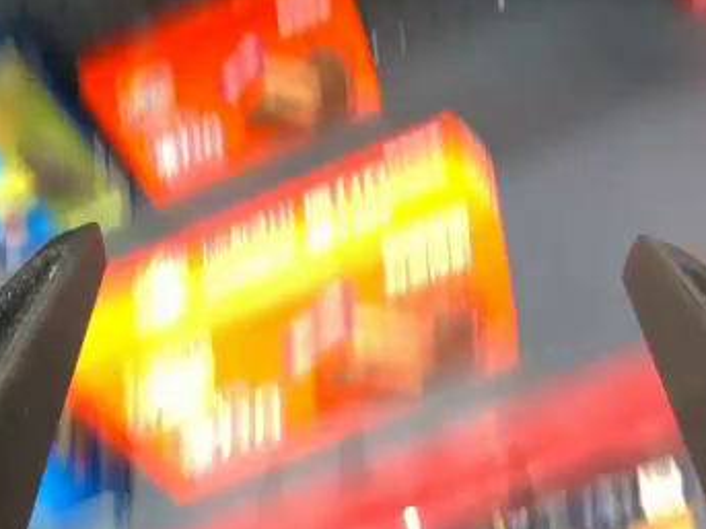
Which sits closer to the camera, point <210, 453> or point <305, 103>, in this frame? Point <210, 453>.
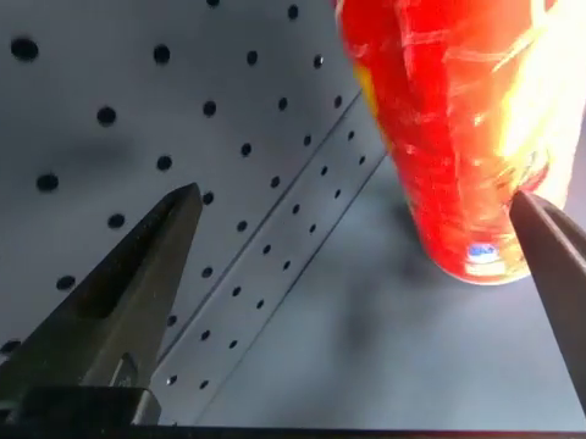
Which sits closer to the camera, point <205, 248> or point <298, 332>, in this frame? Point <205, 248>.
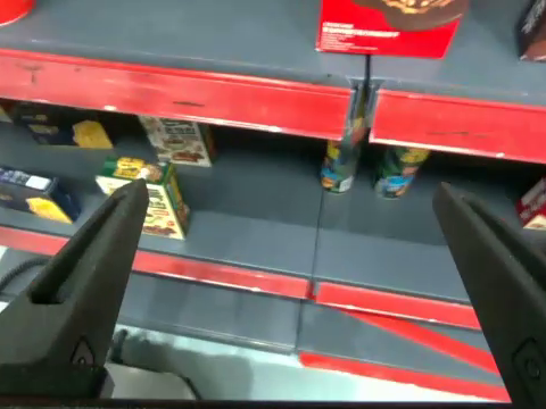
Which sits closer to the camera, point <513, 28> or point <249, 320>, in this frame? Point <513, 28>.
